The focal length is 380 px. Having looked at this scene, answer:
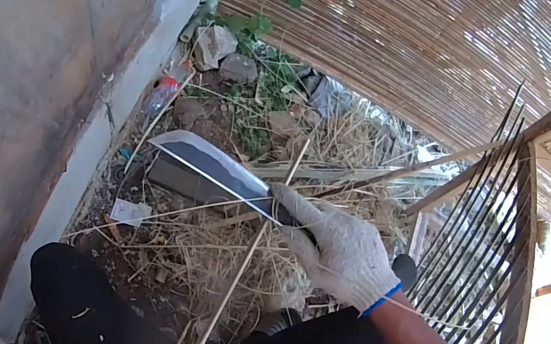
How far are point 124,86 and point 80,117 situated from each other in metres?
0.182

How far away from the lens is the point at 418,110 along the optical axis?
132.5 cm

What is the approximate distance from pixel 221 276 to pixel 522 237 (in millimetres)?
741

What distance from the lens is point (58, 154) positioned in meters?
0.647

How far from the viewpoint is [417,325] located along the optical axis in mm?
372

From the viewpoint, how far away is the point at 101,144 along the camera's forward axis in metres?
0.863

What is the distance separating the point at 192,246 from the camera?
96.3 centimetres

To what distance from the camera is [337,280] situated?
406mm

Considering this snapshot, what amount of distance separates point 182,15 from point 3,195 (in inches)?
32.72

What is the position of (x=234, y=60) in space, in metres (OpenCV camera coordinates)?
(-0.130, -0.375, 1.220)

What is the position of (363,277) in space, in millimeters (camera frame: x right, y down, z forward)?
(101, 116, 402)

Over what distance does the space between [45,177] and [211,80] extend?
2.221 ft

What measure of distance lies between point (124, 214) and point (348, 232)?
2.367 feet

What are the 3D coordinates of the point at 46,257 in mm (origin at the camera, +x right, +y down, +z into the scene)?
(-350, 126, 486)

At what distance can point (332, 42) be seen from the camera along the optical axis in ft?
4.020

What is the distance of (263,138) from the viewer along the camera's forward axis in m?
1.193

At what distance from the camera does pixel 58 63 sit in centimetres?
53.1
